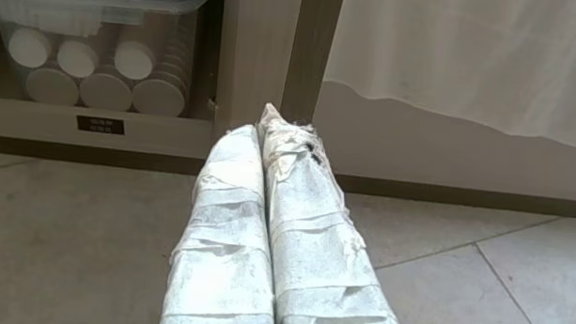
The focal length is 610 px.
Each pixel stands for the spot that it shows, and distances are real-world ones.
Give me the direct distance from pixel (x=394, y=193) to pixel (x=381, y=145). Roughly 4.6 inches.
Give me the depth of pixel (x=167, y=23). Roughly 30.4 inches.
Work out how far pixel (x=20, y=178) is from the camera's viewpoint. Roughly 35.3 inches.
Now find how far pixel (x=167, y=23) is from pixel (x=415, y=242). Roughly 18.9 inches.
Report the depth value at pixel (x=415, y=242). Roughly 36.4 inches.
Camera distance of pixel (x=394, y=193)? Roughly 38.1 inches.
